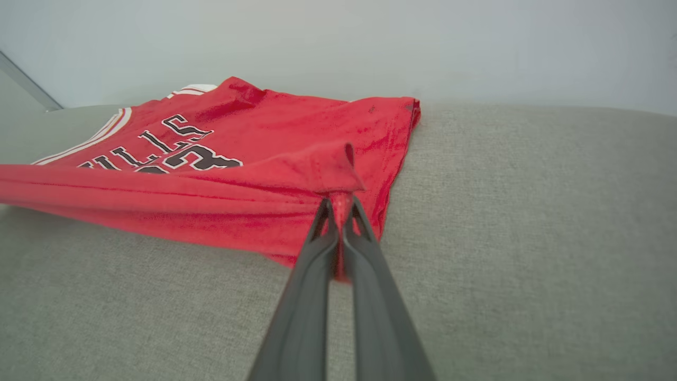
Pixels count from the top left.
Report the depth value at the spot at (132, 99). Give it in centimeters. 65.6 centimeters, roughly.
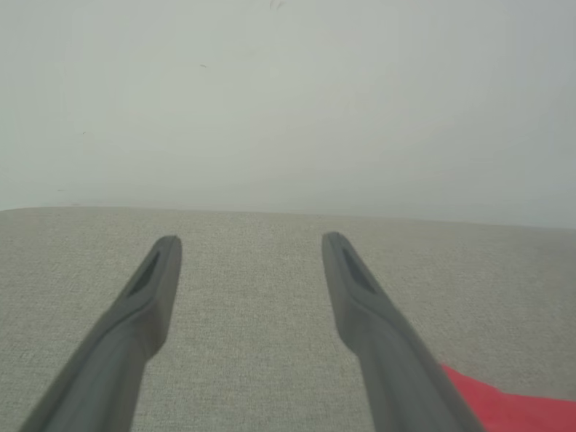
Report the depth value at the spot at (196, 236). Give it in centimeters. 41.5 centimeters, roughly.
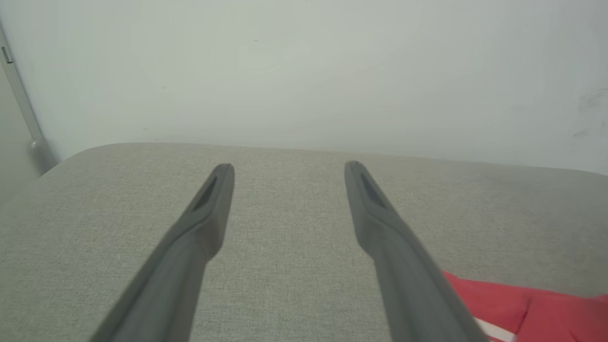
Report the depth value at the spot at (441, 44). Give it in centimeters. 59.7 centimeters, roughly.
